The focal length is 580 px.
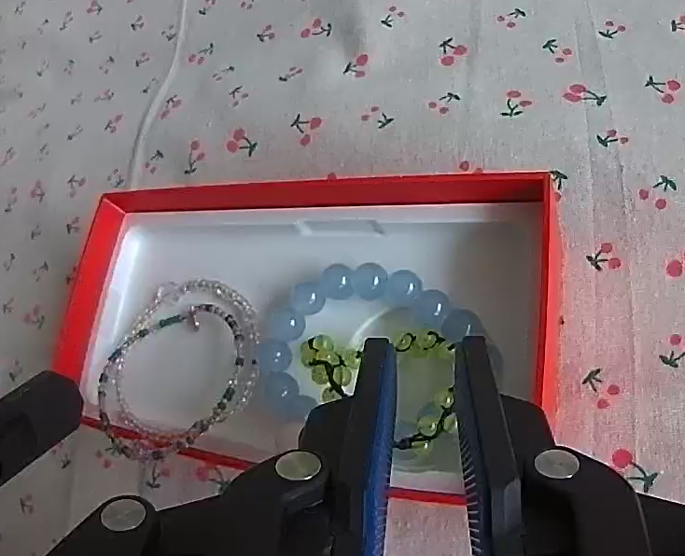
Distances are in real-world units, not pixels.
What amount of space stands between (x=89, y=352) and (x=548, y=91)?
21.8 cm

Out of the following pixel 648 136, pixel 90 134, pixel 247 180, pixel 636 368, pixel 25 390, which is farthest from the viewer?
pixel 90 134

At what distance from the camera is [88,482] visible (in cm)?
24.0

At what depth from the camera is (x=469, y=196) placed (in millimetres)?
169

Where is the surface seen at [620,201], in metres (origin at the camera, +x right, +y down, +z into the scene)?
(0.102, -0.027, 0.193)

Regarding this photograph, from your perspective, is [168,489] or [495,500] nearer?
[495,500]

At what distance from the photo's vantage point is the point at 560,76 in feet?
0.732

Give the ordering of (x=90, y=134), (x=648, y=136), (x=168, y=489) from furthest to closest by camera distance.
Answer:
1. (x=90, y=134)
2. (x=168, y=489)
3. (x=648, y=136)

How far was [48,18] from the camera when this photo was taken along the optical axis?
15.05 inches

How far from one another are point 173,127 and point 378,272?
0.173 metres

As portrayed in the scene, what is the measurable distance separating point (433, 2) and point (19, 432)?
25.4 cm

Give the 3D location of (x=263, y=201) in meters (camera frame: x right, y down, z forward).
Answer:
(-0.028, -0.026, 0.200)

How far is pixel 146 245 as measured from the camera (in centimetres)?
22.9

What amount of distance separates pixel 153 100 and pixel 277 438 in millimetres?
223

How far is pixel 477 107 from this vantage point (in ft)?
0.745

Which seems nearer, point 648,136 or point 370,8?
point 648,136

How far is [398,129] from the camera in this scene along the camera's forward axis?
9.20 inches

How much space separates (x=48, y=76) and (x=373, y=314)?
34.4 centimetres

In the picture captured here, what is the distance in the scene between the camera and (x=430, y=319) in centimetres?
16.8

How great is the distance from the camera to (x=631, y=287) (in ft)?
0.603

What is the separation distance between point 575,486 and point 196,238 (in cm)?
17.7

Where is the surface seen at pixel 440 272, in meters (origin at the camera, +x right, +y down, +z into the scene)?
(0.030, -0.001, 0.175)

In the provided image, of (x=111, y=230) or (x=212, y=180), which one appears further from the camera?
(x=212, y=180)
